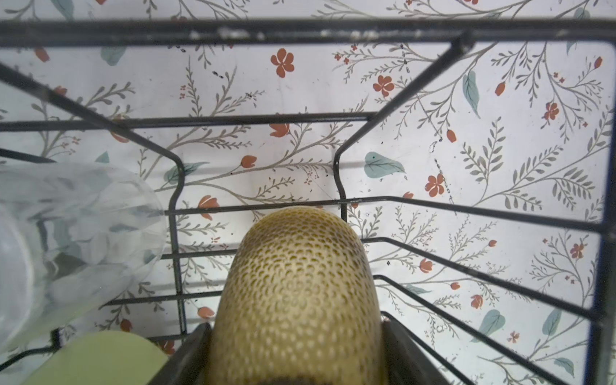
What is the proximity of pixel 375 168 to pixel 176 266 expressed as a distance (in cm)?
16.1

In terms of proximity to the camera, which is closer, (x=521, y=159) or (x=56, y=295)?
(x=56, y=295)

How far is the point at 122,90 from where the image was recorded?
0.160 m

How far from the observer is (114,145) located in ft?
0.533

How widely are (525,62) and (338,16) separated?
0.487 ft

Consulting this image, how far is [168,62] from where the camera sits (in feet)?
0.533

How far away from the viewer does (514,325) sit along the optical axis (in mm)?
214

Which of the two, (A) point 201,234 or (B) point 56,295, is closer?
(B) point 56,295

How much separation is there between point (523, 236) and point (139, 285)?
0.304m

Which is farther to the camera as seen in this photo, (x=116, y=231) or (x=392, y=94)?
(x=392, y=94)

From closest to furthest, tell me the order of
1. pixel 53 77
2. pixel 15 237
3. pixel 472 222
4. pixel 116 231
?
pixel 15 237, pixel 116 231, pixel 53 77, pixel 472 222

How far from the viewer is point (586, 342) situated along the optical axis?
22.5 cm

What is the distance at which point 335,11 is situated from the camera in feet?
0.569

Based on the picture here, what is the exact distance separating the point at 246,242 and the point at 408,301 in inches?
6.24

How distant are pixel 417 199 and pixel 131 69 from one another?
0.220 meters

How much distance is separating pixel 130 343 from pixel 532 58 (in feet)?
1.101

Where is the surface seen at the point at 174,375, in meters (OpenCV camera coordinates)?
(-0.037, 0.048, 0.066)

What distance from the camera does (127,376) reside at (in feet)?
0.403

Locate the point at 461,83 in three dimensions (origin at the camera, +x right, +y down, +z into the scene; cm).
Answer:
(11.5, -7.7, 18.9)

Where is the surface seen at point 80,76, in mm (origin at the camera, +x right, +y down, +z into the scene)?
(-149, -71, 156)

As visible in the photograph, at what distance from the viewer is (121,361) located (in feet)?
0.423

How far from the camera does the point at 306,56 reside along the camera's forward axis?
0.569ft

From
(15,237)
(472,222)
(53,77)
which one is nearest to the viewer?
(15,237)
